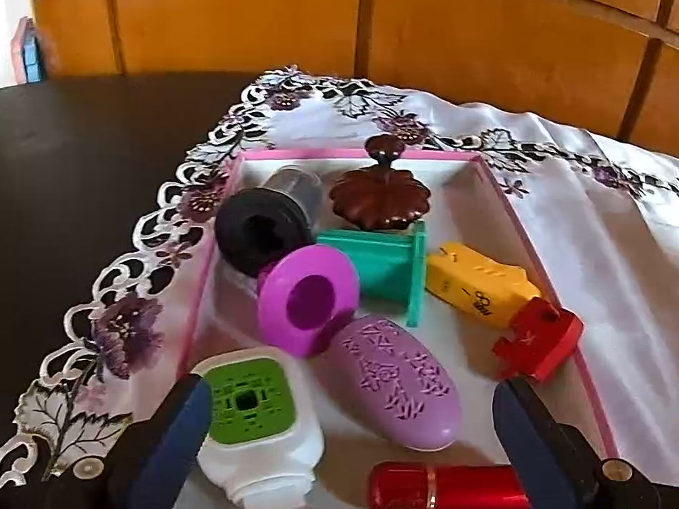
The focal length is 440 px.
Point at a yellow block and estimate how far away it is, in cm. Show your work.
Location: (486, 288)
Edge pixels: (466, 312), (491, 259)
Size in pixels = sqrt((491 - 466)^2 + (312 - 259)^2) = 59 px
Real size: about 3.3 cm
Distance = focal length * real size / size in pixels = 440 * 3.3 / 59 = 24.6 cm
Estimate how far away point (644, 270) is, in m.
0.294
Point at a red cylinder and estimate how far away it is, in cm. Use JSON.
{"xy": [403, 493], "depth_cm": 15.0}
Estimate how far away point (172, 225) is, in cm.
30.2
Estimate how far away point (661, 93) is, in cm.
45.9
